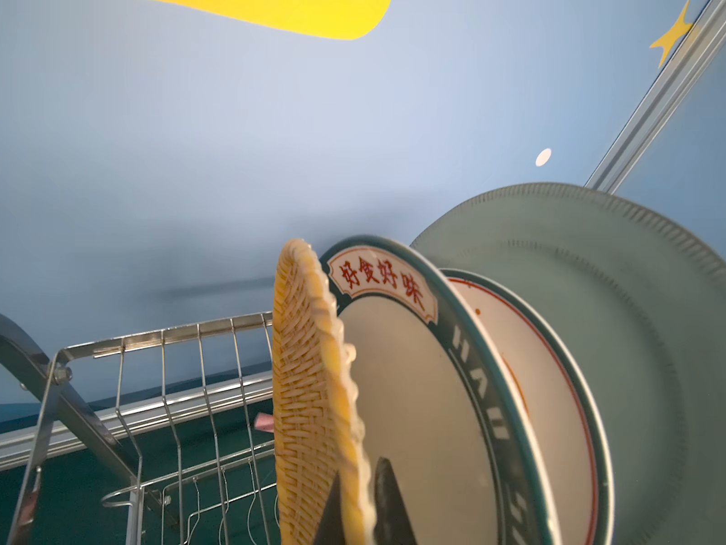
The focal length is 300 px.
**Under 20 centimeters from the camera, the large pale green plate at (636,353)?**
yes

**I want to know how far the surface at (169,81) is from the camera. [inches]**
9.5 inches

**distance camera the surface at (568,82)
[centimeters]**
40.7 centimeters

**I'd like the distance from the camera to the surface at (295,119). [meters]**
0.295 meters

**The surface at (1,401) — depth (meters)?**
0.341 meters

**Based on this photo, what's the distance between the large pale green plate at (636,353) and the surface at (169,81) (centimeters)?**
33.1 centimeters

